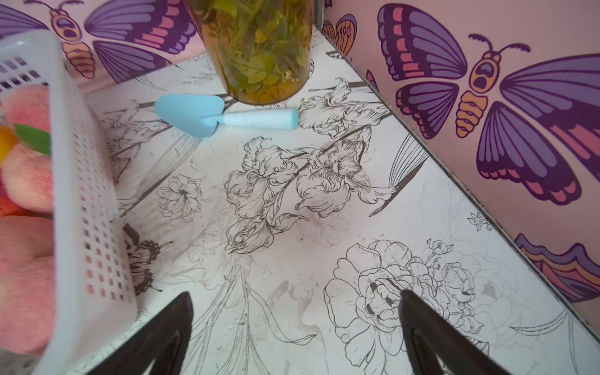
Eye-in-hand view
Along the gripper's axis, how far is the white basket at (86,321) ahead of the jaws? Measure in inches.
0.4 in.
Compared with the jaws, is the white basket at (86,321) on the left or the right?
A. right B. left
B
